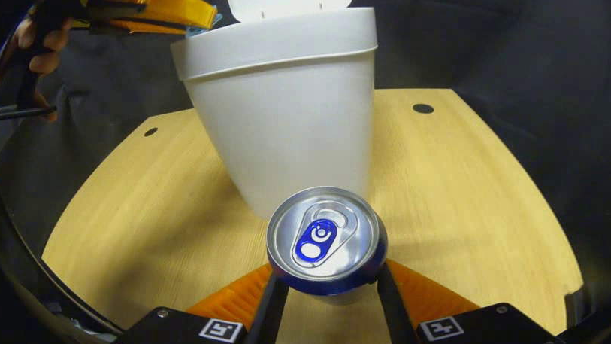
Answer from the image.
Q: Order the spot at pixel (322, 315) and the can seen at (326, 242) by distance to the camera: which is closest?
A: can seen at (326, 242)
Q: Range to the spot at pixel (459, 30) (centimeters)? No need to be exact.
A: 39
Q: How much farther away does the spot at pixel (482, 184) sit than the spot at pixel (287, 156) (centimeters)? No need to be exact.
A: 8
